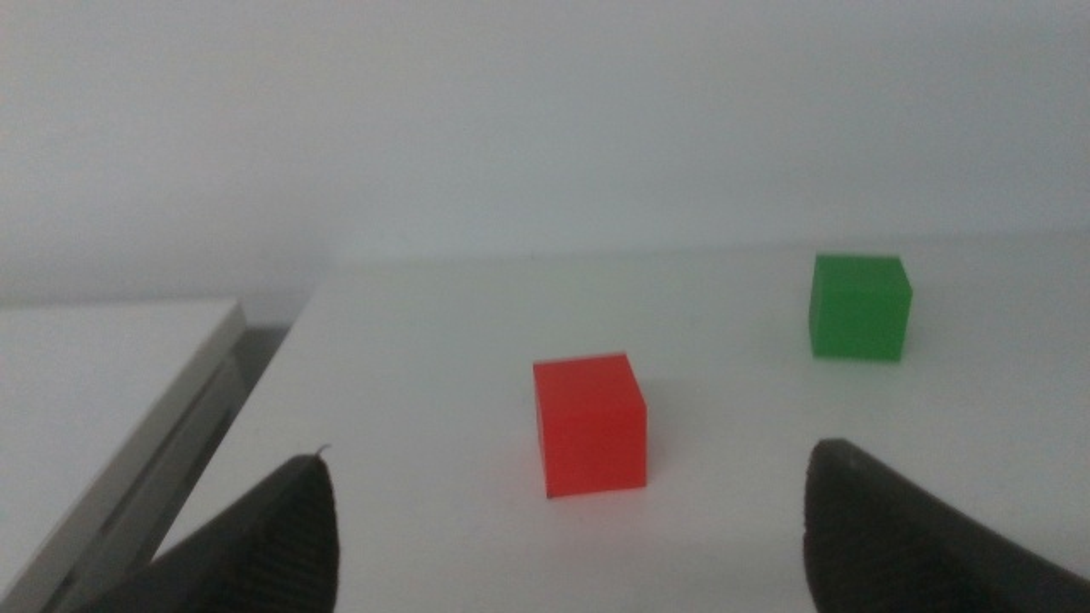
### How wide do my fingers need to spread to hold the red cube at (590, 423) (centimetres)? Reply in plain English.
About 5.3 cm, judging by the image.

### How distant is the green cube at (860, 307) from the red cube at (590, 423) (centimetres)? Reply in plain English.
Looks like 19.9 cm.

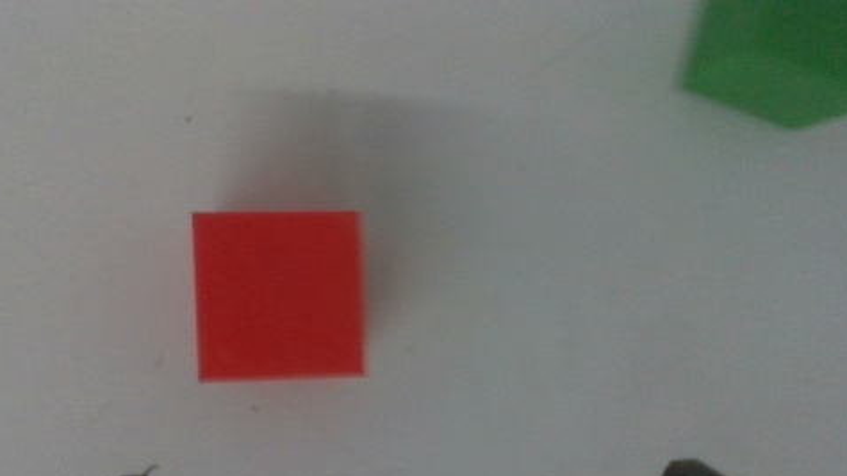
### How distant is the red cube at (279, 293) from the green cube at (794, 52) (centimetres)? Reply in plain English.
Looks like 18.2 cm.

